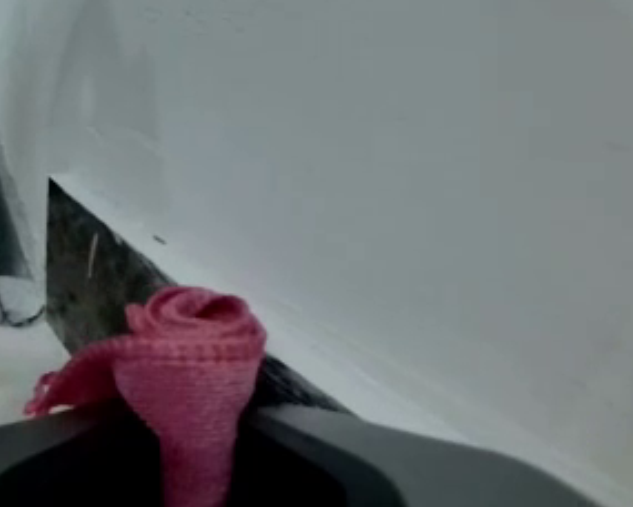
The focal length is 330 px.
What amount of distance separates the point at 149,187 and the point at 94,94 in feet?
0.23

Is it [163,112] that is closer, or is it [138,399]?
[138,399]

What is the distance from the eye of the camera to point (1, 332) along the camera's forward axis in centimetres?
16.1

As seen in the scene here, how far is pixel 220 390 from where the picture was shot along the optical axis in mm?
80

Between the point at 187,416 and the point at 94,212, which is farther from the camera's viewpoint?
the point at 94,212

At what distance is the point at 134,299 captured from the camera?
5.26 inches

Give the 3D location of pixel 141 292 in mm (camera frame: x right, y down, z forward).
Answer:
(-74, 18, 130)

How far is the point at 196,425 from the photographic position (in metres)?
0.08

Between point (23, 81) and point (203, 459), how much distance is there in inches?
11.22

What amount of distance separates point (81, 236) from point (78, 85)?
0.09 metres

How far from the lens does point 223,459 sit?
85 millimetres

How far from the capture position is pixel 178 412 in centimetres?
7.6

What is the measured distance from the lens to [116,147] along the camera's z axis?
142 millimetres

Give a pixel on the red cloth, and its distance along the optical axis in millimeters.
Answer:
[192,388], 76 millimeters

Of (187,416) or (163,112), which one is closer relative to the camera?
(187,416)

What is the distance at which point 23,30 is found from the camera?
161 millimetres

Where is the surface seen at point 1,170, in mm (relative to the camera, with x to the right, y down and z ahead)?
(-258, -70, 192)

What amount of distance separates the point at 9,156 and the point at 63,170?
10.4cm
